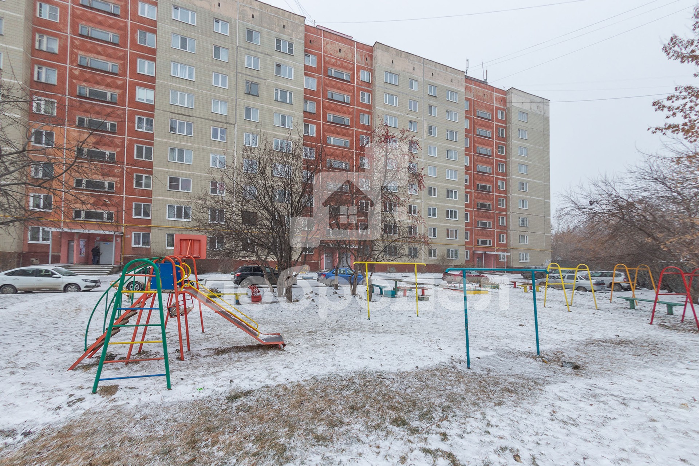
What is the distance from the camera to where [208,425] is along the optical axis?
3.80m

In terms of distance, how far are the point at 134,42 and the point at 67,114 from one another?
28.8 feet

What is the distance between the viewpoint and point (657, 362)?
6500 mm

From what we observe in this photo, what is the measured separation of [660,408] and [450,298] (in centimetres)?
1119

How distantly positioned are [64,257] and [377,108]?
108ft

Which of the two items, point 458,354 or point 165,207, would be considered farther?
point 165,207

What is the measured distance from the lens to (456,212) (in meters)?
39.6

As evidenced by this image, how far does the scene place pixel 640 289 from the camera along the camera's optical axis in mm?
20984

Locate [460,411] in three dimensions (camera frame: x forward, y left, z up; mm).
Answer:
(4246, -1537, -2472)

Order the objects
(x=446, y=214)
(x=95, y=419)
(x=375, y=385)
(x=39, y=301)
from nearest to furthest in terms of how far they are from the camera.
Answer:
(x=95, y=419)
(x=375, y=385)
(x=39, y=301)
(x=446, y=214)

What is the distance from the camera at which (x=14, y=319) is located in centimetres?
919

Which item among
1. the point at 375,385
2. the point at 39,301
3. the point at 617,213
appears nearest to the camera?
the point at 375,385

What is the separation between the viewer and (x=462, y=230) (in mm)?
39656

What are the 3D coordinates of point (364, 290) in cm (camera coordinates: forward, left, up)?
(1747, -86, -326)

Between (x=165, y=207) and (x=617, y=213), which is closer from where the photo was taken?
(x=617, y=213)

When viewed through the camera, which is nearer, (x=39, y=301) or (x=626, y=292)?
(x=39, y=301)

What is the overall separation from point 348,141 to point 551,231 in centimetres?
3576

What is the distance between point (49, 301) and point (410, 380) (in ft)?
48.1

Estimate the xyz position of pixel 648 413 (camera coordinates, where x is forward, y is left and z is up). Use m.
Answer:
(4.26, -4.15, -2.50)

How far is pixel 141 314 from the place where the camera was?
20.8ft

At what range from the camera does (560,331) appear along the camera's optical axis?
9.11 m

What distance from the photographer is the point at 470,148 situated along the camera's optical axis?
137 ft

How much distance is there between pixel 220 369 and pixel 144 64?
31.5 metres
